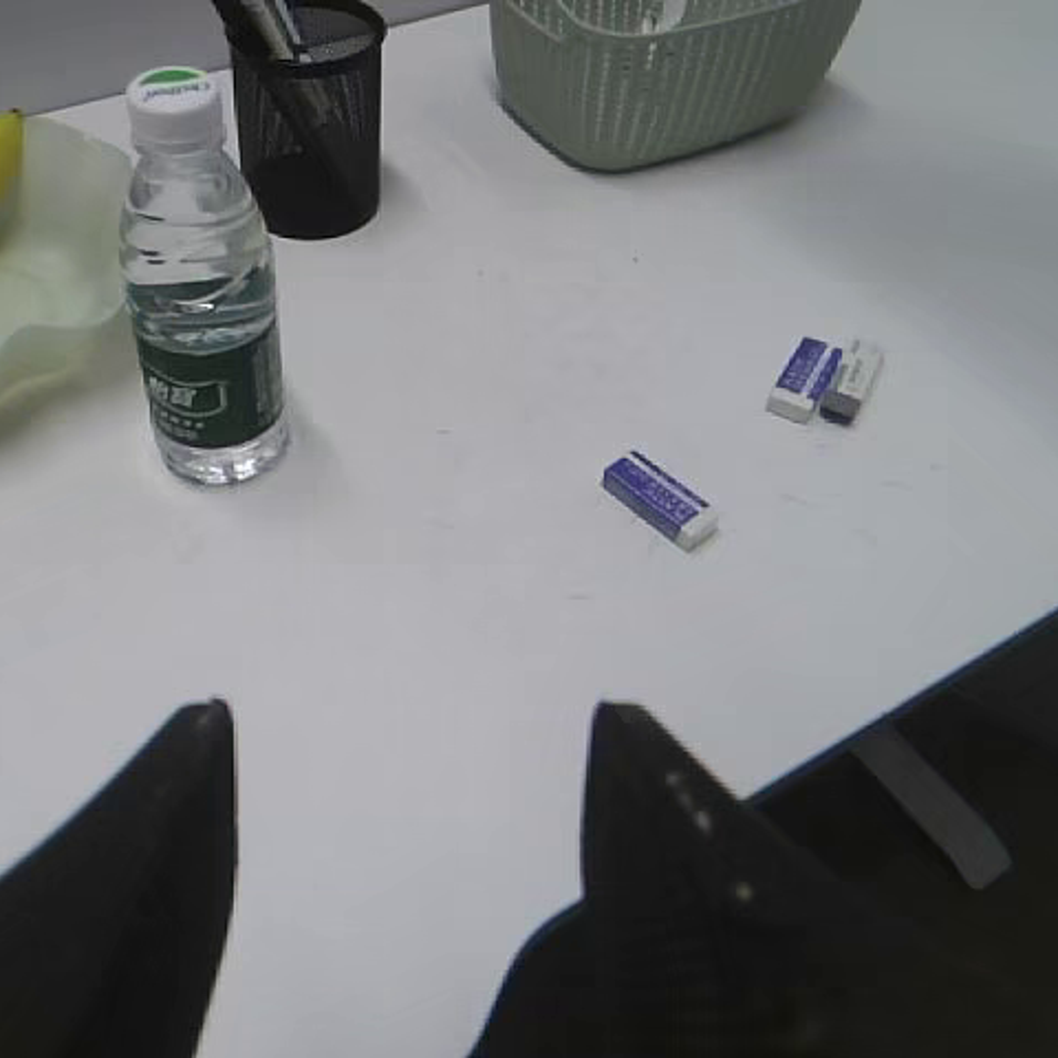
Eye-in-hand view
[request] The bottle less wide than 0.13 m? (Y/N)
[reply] Y
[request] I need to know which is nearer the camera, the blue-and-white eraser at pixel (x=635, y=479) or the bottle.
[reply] the bottle
